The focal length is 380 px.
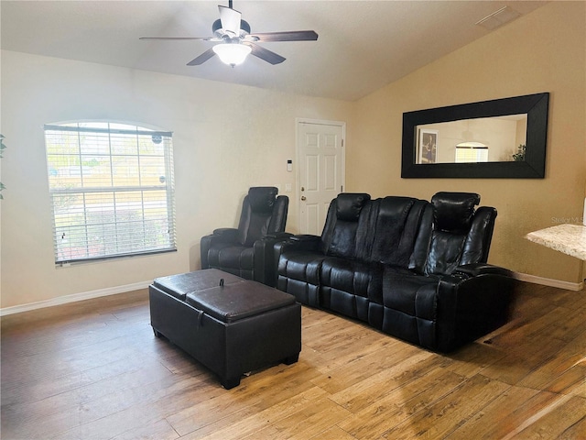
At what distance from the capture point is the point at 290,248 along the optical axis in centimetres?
404

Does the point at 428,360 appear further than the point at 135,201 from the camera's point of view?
No

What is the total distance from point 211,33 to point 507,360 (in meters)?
3.78

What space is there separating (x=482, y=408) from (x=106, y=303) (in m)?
3.46

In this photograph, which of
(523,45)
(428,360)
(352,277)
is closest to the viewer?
(428,360)

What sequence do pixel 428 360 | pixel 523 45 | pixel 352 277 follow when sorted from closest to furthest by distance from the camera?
1. pixel 428 360
2. pixel 352 277
3. pixel 523 45

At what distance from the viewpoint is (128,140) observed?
13.8ft

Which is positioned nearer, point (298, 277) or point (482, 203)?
point (298, 277)

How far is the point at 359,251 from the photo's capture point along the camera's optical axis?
3.91 m

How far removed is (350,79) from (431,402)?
4.43 metres

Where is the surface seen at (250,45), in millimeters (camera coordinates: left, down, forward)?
(317, -1298, 2805)

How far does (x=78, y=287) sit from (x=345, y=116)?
14.9 ft

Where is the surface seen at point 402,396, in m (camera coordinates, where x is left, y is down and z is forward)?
(-0.65, 1.05, 2.24)

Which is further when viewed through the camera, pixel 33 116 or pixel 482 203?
pixel 482 203

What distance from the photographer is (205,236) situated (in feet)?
15.7

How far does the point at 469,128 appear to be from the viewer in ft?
15.8

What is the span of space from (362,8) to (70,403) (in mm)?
3957

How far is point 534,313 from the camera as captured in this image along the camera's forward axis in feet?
11.5

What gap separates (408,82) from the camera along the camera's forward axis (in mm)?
5469

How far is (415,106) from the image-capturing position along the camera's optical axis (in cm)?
543

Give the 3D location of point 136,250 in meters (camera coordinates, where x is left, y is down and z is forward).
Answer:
(1.81, 0.36, 4.37)

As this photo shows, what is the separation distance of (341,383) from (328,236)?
6.67 feet

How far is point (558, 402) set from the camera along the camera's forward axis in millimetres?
2145
